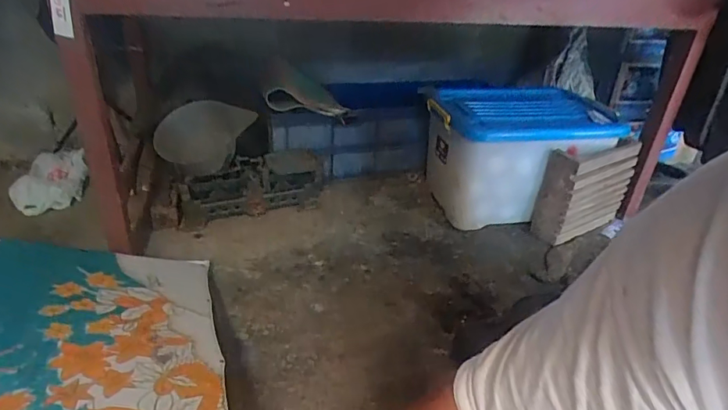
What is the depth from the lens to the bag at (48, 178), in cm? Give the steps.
Opposite edges: (9, 186), (85, 186)
True span parallel to the image plane ≈ 25.7 cm
Apparent span = 85 − 9 = 76 px
Focal length ≈ 480 px
Distance from the camera = focal length × true span / apparent span = 480 × 25.7 / 76 = 162.3 cm
